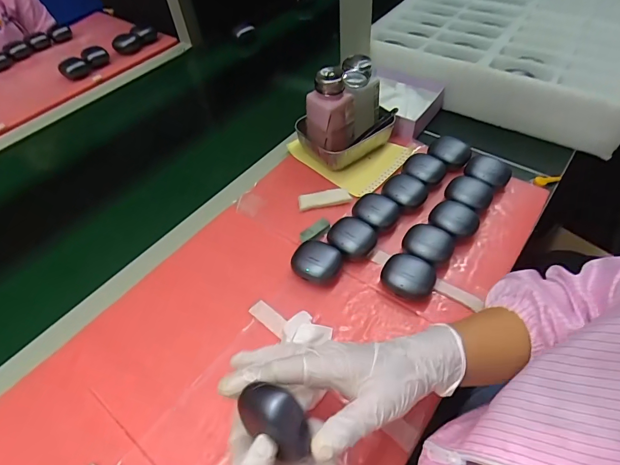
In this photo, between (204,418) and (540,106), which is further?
(540,106)

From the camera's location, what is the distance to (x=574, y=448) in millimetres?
224

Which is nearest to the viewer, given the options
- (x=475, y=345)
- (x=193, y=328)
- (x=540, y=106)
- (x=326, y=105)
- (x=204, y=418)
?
(x=475, y=345)

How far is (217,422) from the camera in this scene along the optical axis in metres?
0.359

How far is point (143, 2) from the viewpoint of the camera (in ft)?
3.034

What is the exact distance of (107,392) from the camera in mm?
384

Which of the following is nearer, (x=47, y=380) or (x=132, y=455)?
(x=132, y=455)

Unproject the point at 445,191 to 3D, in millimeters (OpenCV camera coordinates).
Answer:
(180, -55, 513)

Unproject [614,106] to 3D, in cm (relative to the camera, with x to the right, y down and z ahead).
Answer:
(42.1, -17.4, 53.0)

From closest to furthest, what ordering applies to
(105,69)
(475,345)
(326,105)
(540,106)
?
1. (475,345)
2. (326,105)
3. (540,106)
4. (105,69)

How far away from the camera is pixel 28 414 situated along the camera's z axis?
1.215ft

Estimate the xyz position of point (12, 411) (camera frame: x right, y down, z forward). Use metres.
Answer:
(-0.288, 0.173, 0.373)

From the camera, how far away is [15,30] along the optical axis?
1.030m

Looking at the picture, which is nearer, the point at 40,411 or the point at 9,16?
the point at 40,411

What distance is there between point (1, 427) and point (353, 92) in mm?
525

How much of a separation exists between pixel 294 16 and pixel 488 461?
996 mm

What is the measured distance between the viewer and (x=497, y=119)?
60.4 cm

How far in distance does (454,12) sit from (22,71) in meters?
0.899

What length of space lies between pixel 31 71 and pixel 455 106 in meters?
0.887

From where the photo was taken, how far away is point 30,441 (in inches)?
14.04

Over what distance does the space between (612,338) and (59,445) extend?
454mm

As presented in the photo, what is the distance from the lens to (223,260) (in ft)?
1.593

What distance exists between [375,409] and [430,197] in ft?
1.099
